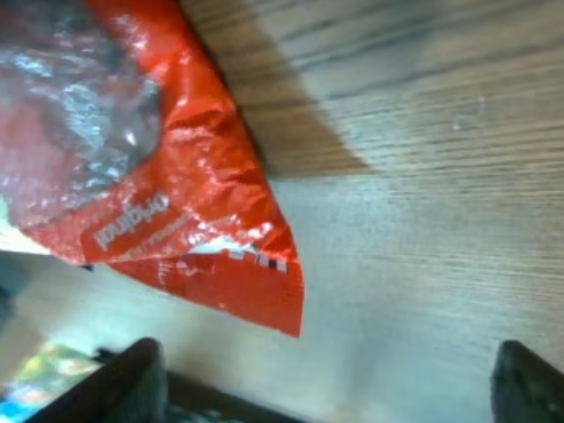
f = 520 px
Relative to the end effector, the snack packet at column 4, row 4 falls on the left.
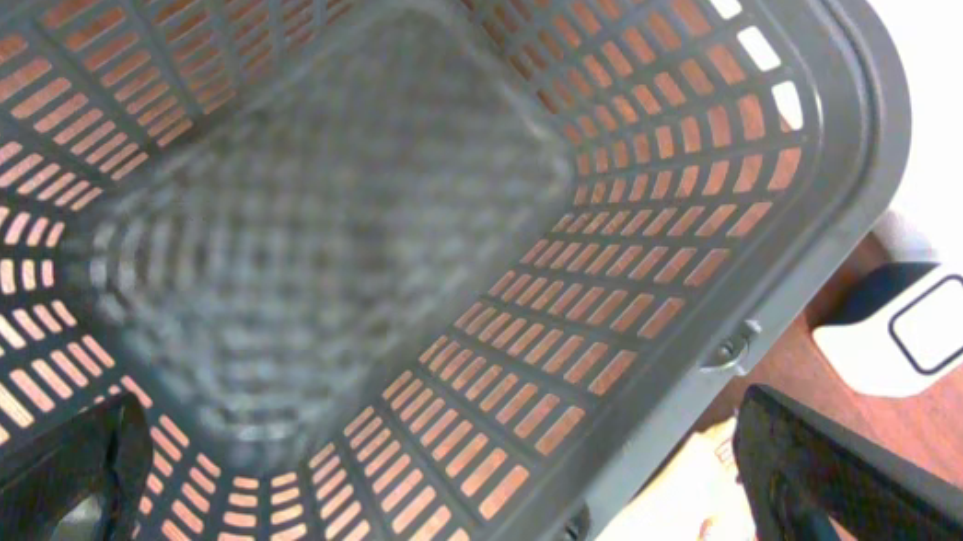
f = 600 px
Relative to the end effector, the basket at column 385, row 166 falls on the left.
